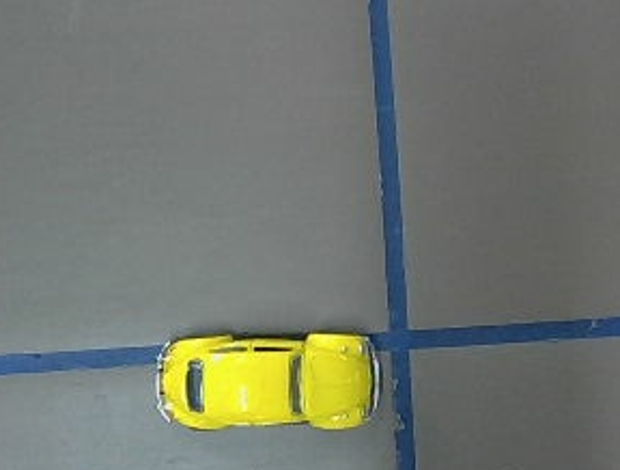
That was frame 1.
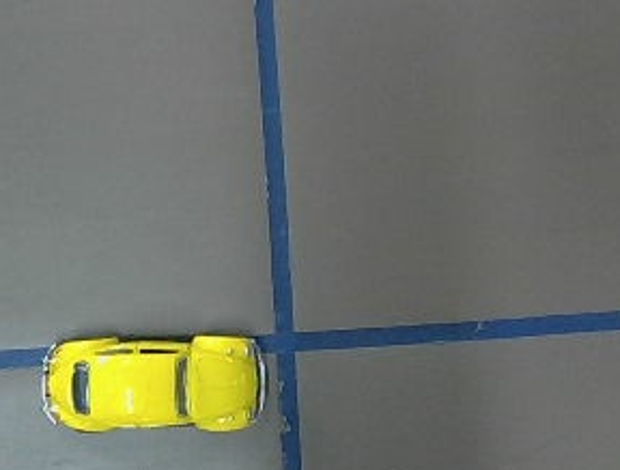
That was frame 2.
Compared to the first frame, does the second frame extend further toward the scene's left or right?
right
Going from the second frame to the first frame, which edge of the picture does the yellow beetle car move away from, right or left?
left
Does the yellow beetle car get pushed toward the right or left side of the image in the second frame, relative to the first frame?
left
